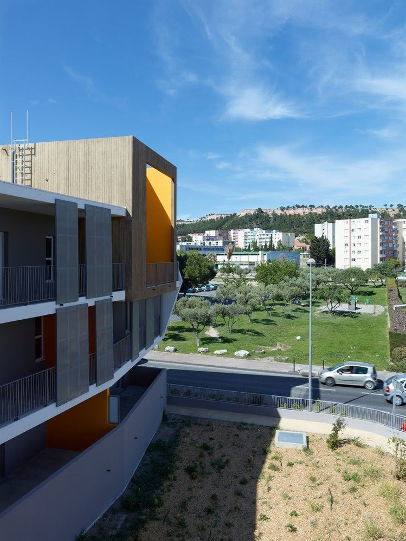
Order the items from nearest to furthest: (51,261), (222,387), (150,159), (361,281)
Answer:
1. (51,261)
2. (150,159)
3. (222,387)
4. (361,281)

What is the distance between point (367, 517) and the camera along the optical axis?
1284 centimetres

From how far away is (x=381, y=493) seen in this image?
13.9 metres

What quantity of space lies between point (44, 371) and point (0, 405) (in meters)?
1.55

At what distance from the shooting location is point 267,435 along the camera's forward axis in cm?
1839

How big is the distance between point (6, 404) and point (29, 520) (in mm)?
2623

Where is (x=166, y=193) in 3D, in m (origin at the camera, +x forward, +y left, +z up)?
(18.53, 1.62, 3.44)

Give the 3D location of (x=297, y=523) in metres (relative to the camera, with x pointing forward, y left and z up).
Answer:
(12.83, -2.91, -7.84)

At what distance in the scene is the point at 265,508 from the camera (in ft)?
44.6

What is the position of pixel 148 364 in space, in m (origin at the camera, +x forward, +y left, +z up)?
(28.44, 3.75, -6.43)

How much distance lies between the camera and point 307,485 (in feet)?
48.5

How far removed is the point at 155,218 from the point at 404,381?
591 inches

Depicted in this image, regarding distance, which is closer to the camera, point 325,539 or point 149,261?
point 325,539

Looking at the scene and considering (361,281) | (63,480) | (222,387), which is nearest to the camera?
(63,480)

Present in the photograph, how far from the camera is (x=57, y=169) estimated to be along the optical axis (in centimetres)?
1449

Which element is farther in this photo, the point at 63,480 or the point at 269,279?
the point at 269,279

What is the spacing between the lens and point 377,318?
145 feet

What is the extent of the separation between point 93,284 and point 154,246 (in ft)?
18.3

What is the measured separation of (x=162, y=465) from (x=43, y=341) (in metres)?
6.82

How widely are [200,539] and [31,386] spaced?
6.66 m

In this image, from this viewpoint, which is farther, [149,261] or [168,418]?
[168,418]

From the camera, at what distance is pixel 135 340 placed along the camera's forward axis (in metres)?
15.6

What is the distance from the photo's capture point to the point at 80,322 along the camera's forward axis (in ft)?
37.3
